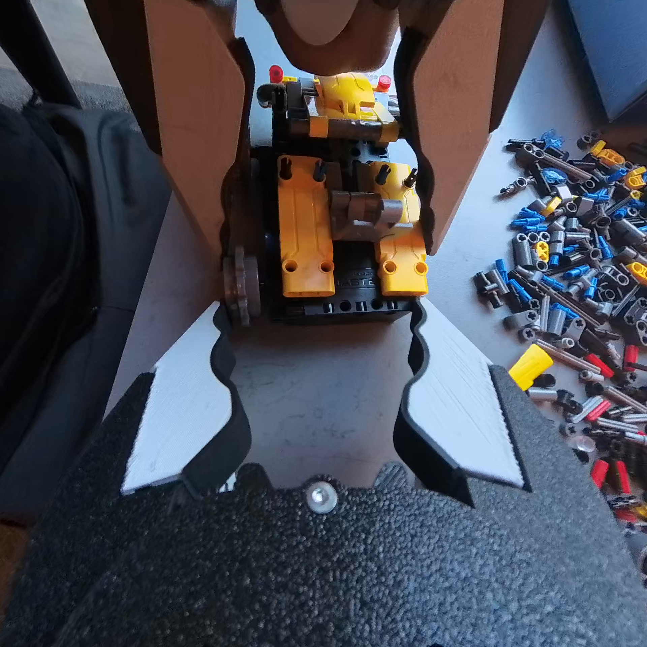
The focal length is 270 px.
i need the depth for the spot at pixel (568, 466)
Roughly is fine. 61 millimeters
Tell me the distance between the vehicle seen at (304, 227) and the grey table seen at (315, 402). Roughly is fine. 89 millimeters
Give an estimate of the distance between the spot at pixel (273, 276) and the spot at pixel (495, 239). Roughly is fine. 147 millimeters
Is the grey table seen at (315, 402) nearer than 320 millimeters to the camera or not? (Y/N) Y
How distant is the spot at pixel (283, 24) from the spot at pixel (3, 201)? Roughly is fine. 237 millimeters
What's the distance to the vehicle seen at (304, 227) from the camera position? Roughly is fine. 126 millimeters
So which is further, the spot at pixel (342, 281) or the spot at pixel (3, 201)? the spot at pixel (3, 201)
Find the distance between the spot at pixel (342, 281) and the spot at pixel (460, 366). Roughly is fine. 66 millimeters
